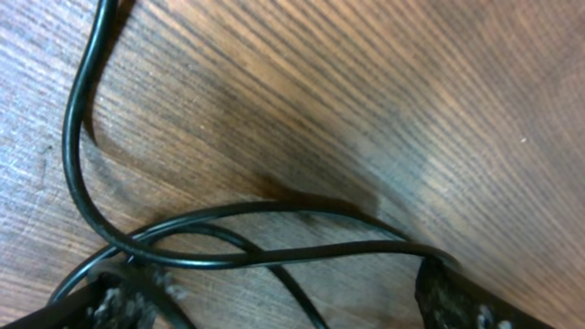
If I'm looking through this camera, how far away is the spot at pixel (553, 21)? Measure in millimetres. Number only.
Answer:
91
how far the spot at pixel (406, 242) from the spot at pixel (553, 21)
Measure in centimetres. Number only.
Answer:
8.5
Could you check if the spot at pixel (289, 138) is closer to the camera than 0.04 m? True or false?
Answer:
False.
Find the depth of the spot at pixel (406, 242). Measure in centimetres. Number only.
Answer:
11.1
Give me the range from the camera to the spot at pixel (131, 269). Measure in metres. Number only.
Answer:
0.079
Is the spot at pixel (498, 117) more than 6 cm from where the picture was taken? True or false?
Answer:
True.
